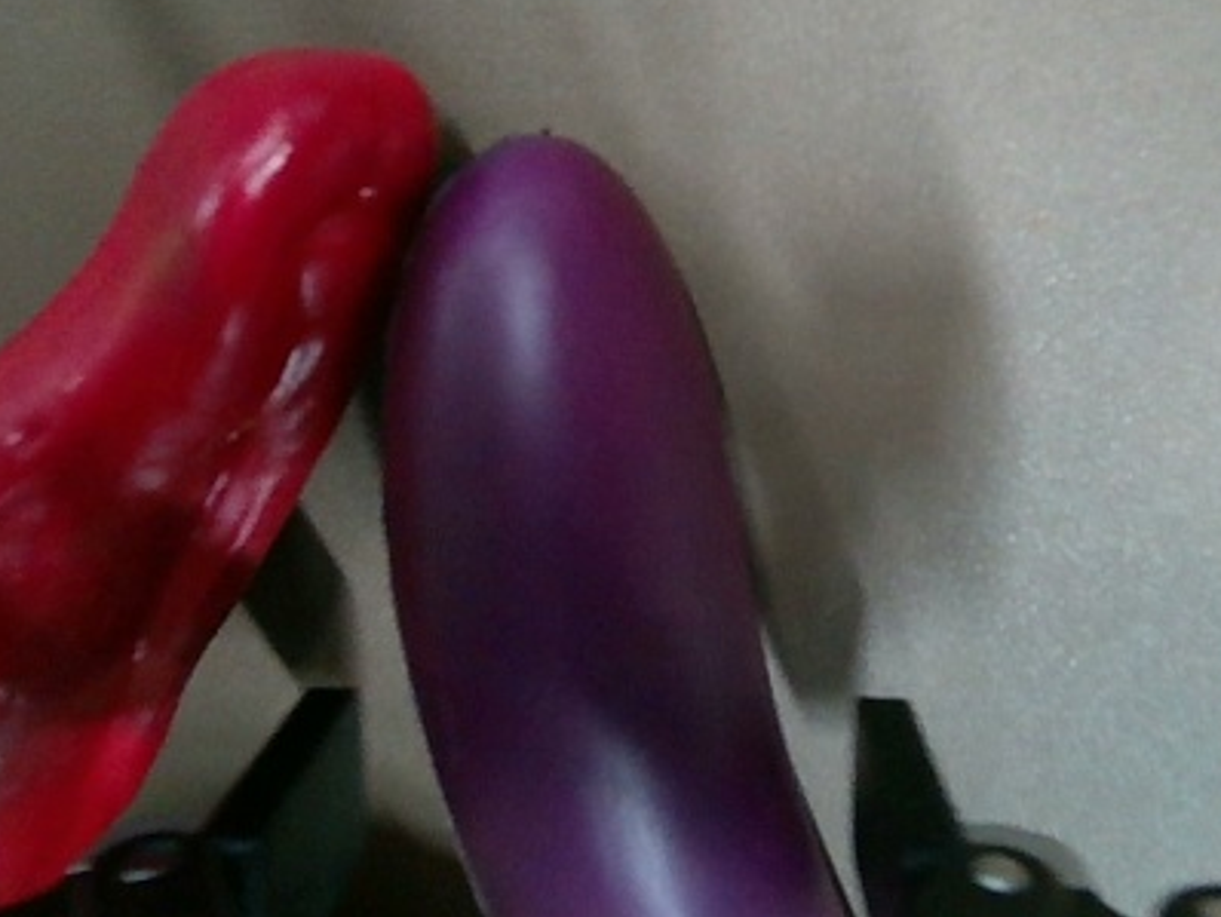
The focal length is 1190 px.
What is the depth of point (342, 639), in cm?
16.2
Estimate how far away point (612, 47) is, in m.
0.133
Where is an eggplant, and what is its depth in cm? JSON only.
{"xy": [566, 529], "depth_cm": 11.7}
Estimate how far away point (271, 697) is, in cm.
16.6
